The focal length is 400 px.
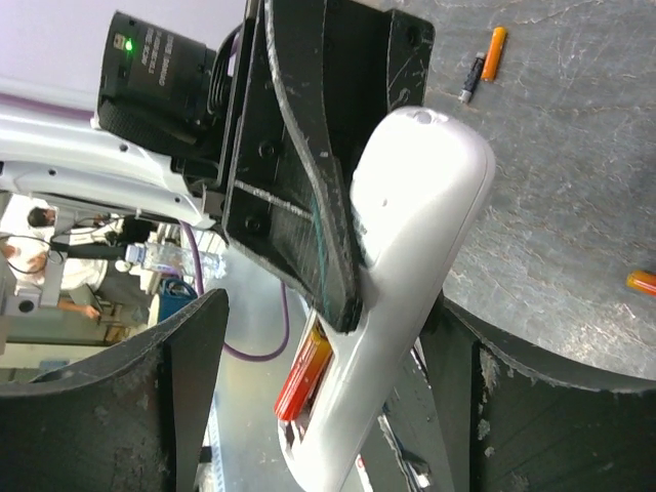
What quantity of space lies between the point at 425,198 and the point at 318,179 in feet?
0.117

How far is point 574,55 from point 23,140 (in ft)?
1.313

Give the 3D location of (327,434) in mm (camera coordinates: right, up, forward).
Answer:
(0, -63, 134)

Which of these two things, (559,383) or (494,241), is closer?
(559,383)

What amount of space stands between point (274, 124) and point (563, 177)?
21.9 cm

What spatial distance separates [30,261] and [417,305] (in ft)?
2.791

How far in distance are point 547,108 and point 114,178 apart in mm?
382

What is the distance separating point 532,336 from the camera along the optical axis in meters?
0.272

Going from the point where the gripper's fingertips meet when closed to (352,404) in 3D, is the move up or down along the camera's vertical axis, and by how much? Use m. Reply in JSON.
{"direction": "down", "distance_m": 0.031}

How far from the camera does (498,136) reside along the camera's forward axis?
0.324 metres

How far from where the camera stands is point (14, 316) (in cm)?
73.7

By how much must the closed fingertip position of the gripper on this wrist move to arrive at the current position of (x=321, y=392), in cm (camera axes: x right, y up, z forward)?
(0.1, -3.2, -1.2)

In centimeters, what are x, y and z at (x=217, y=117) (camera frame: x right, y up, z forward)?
(-6.1, 7.3, 22.5)

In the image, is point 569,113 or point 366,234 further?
point 569,113

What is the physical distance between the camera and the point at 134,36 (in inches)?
7.80

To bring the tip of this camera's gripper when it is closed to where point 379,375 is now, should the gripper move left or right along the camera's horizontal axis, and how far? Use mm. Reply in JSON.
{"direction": "right", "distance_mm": 18}

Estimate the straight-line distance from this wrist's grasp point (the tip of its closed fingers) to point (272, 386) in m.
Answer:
0.459

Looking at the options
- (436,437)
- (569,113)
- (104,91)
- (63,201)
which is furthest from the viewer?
(63,201)

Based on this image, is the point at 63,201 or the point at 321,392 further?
the point at 63,201

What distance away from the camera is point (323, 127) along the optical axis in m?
0.129

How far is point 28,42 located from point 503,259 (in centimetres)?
65.2

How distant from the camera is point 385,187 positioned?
10.6cm

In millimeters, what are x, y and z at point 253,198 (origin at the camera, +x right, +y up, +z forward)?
(-29, 19, 160)

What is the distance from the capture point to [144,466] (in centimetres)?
8.0

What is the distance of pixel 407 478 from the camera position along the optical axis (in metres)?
0.334

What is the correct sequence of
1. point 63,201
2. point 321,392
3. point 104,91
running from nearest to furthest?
point 321,392 → point 104,91 → point 63,201

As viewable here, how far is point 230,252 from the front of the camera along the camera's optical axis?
2.671 feet
